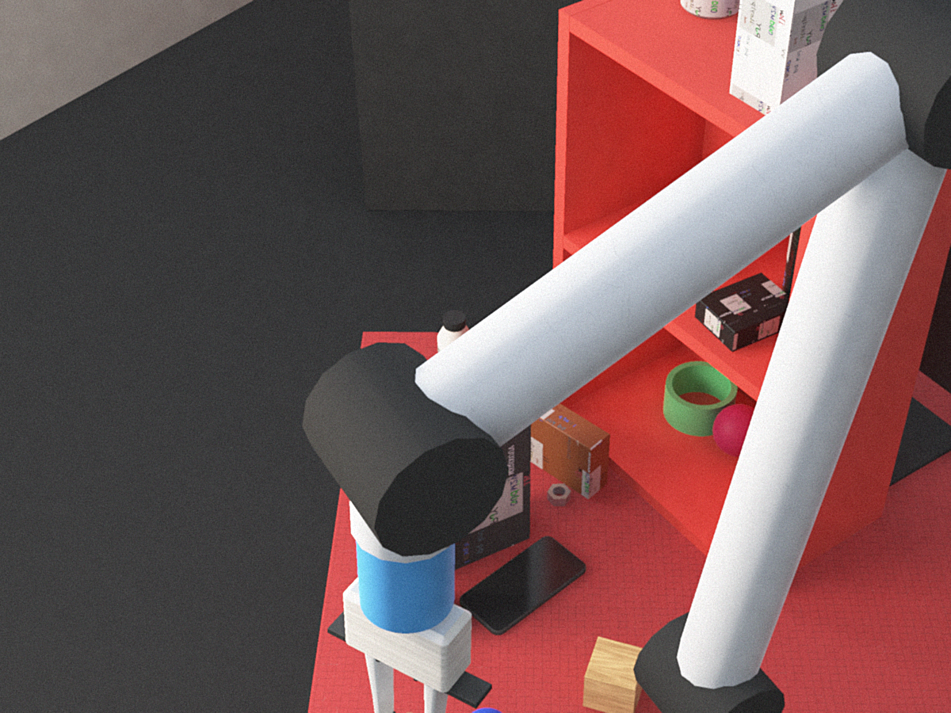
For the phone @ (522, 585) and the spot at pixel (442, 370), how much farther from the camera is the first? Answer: About 2.5 feet.
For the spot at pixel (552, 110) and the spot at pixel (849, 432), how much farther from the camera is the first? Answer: About 5.9 feet.
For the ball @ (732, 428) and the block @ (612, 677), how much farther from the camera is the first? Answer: About 0.8 feet.
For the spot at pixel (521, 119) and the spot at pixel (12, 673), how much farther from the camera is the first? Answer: About 2.7 feet.
